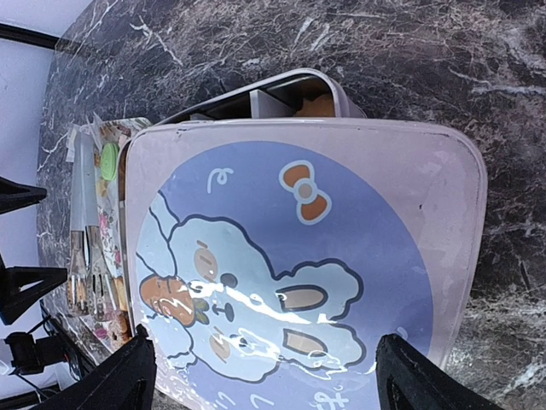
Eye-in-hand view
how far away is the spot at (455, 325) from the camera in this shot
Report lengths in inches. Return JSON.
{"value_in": 3.5}

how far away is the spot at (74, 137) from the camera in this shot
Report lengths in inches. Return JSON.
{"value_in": 13.0}

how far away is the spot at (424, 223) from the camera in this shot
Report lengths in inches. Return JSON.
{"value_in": 3.6}

